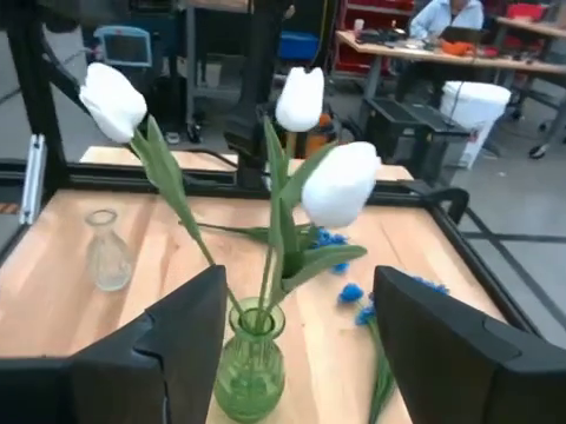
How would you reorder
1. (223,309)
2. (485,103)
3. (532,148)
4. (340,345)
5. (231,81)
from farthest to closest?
1. (532,148)
2. (231,81)
3. (485,103)
4. (340,345)
5. (223,309)

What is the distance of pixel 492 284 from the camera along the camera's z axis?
60.0 cm

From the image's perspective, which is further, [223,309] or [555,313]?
[555,313]

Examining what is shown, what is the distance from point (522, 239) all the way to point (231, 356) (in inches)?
96.72

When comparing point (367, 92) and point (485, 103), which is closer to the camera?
point (485, 103)

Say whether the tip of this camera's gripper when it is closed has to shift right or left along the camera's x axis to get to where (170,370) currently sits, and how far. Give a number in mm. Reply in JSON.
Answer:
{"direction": "left", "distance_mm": 24}

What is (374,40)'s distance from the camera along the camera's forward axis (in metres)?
3.02

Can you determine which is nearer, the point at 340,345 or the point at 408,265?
the point at 340,345

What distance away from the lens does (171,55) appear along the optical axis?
253.8 centimetres

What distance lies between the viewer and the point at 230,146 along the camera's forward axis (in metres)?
0.70

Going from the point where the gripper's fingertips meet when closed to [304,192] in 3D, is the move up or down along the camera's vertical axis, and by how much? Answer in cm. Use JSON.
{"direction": "up", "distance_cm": 2.9}

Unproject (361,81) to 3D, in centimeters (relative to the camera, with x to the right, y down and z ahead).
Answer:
(83.1, -139.0, 411.0)

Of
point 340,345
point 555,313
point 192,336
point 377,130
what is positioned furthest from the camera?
point 377,130

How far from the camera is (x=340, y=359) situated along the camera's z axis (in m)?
0.47

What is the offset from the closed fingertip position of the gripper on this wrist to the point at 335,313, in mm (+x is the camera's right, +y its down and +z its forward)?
(66, 121, 417)

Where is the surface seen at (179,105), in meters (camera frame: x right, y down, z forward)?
(-0.779, -0.802, 2.833)

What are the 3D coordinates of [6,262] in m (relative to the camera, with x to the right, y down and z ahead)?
(-0.395, 0.072, 0.522)

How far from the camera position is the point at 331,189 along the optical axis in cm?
18.7

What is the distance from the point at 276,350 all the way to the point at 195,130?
8.652 ft

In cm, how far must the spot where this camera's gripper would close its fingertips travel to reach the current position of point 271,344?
25.9

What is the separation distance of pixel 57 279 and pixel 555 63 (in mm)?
3940

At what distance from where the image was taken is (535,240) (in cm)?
233.9

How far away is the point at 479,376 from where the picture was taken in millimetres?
63

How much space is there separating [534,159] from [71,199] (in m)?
3.75

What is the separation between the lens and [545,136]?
3874 mm

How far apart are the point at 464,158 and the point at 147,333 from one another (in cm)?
325.0

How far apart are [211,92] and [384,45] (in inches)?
54.51
